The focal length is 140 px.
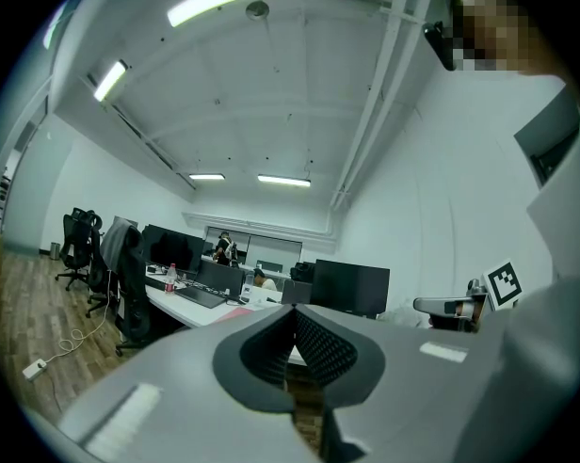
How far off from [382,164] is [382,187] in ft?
1.336

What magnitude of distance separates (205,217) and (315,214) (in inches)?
142.28

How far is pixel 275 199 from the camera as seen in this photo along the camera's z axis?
4519mm

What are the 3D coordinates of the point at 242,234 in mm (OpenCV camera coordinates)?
(-1643, 112, 4760)

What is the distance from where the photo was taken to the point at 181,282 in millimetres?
1102

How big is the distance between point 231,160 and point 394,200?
3777 millimetres

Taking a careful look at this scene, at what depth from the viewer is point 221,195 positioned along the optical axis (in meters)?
4.782

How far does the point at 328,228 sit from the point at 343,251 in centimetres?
74.9

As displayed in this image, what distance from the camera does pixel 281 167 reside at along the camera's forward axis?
3.455 m

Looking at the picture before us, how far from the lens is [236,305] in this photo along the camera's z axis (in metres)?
0.980

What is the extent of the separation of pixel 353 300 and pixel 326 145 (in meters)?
2.760

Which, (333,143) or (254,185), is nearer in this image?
(333,143)

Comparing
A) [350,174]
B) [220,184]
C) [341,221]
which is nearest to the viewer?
[350,174]

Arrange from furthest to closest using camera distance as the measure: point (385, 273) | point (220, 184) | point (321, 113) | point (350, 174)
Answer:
1. point (220, 184)
2. point (350, 174)
3. point (321, 113)
4. point (385, 273)

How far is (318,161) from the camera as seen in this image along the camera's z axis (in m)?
3.000

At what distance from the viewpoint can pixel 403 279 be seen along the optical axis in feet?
3.425

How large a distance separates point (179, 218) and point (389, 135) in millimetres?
6092

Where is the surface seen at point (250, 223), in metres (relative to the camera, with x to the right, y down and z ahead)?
(-1.155, -0.239, 4.106)

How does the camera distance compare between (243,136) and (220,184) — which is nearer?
(243,136)

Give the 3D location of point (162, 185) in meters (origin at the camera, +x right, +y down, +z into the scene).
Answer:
(-3.955, -1.431, 3.430)

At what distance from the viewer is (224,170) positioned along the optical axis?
3841 millimetres

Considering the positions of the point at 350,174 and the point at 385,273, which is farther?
the point at 350,174

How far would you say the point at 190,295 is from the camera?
2.860ft
